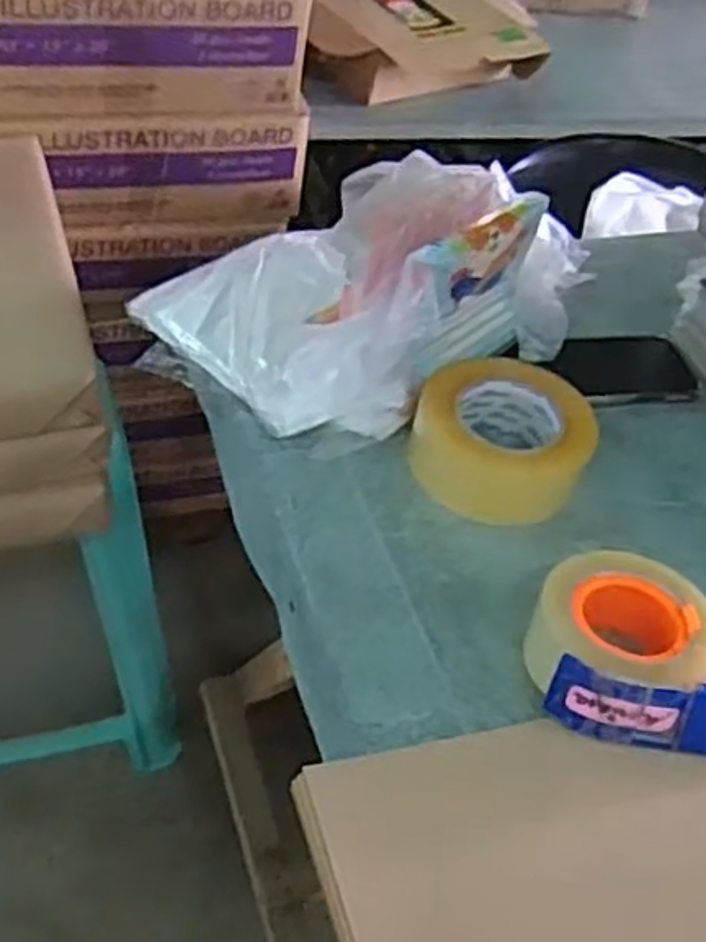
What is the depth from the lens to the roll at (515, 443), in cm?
70.6
